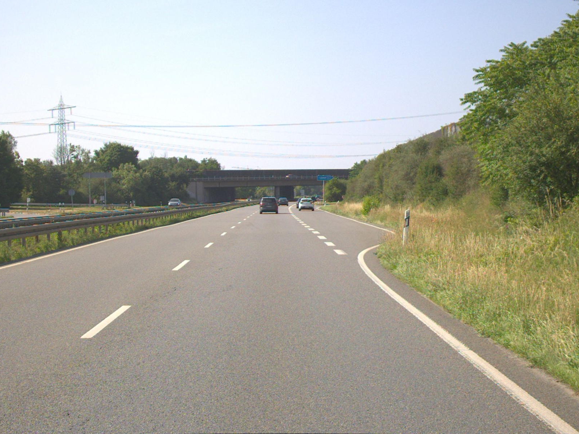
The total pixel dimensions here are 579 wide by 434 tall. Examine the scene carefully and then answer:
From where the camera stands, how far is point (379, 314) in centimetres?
1606

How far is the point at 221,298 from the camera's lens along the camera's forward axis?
18.5m

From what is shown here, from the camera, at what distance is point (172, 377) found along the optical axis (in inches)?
412

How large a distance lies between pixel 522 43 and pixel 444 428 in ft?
128

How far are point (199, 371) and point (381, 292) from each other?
901 cm

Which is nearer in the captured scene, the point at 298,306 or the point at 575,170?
the point at 298,306

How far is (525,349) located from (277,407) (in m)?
3.74

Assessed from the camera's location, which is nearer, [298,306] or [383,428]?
[383,428]

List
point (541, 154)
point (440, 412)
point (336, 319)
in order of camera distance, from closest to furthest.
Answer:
point (440, 412) < point (336, 319) < point (541, 154)

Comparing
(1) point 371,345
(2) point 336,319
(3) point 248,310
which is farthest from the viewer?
(3) point 248,310

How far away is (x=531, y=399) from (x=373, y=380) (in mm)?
1490

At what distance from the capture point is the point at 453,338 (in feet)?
44.3

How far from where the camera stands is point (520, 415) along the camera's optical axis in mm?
8796

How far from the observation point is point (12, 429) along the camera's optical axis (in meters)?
8.11

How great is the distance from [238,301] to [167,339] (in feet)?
15.0

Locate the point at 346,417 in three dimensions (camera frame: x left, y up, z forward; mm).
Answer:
(-396, -1385, 8623)

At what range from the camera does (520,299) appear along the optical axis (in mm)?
15527

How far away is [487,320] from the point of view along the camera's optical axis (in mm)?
14474

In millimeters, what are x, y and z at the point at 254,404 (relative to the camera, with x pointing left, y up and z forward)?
(254, -1370, 9119)

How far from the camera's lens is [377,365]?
1127cm

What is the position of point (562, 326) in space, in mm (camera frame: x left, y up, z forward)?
(-2582, -1031, 11757)

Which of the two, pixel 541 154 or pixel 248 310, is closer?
pixel 248 310

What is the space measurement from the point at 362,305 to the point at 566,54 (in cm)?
2851
